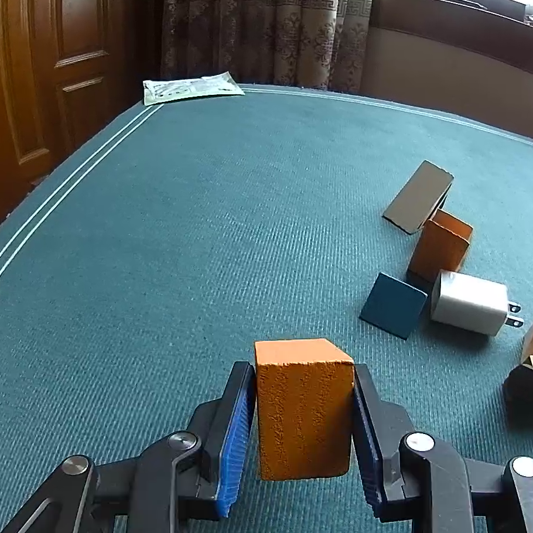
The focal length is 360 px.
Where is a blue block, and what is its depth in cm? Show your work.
Position in the image: (393, 306)
Edge pixels: (369, 294), (418, 317)
Apparent span = √((418 - 369)² + (317 - 294)²) = 54 px
True span ≈ 3.0 cm
Distance from the camera = focal length × true span / apparent span = 360 × 3.0 / 54 = 20.0 cm
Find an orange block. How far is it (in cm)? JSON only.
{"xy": [305, 377], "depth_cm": 10.1}
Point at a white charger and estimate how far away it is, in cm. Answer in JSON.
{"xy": [471, 303], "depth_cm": 17.8}
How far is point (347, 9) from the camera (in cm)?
71.6
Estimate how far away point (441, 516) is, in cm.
5.2
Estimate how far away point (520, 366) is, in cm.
14.8
